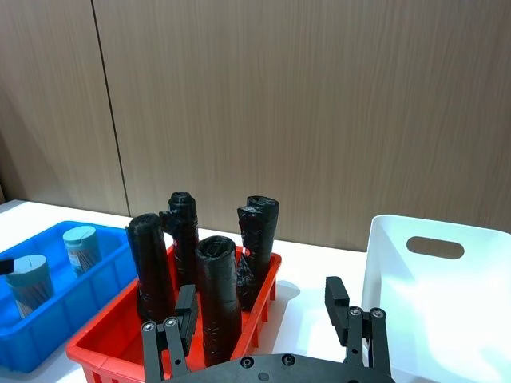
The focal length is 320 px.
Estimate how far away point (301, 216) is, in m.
0.628
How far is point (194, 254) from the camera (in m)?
0.477
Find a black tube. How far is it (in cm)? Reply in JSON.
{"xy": [155, 298], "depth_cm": 39.2}
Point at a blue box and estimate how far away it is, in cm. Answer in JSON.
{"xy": [29, 339], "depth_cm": 35.8}
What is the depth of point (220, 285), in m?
0.317
